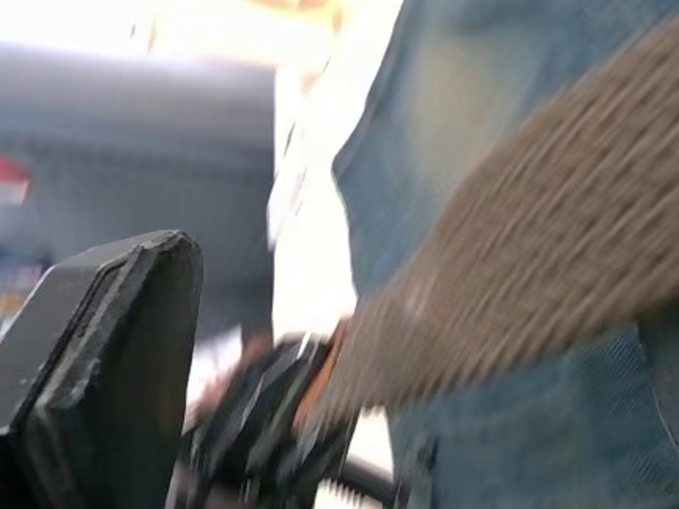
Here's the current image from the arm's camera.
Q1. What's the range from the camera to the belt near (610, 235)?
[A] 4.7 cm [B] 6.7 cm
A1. [B]

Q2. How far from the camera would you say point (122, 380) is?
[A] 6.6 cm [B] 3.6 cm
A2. [A]

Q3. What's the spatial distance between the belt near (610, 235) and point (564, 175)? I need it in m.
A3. 0.009 m

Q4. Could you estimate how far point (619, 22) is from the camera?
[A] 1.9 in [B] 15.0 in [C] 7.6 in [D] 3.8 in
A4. [C]

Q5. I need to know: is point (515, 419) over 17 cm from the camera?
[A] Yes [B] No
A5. [A]

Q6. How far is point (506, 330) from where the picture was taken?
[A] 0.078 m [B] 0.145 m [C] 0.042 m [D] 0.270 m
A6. [A]

